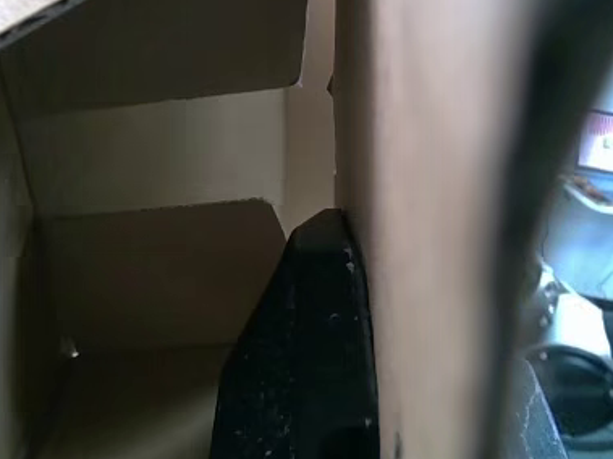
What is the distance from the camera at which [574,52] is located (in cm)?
4.5

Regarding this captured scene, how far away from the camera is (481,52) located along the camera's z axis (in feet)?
0.153

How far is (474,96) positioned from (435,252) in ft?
0.046

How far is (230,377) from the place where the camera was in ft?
0.211

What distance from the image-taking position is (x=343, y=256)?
7.6 cm

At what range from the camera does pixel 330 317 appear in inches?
2.66

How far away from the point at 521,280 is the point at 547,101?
1.4cm

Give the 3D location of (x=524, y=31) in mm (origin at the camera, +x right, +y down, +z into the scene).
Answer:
(15, -14, 44)

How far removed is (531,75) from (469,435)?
0.094ft

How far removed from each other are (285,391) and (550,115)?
1.40 inches

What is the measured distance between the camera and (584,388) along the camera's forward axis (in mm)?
356

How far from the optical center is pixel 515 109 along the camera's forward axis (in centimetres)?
4.4

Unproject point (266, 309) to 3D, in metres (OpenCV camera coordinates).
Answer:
(-0.004, 0.009, 0.071)

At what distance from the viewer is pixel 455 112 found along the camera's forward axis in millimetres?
50

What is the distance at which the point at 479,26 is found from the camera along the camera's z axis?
0.047 m

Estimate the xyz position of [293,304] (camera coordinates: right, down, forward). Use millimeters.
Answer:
(-1, 8, 70)

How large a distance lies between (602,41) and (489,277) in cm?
2.0
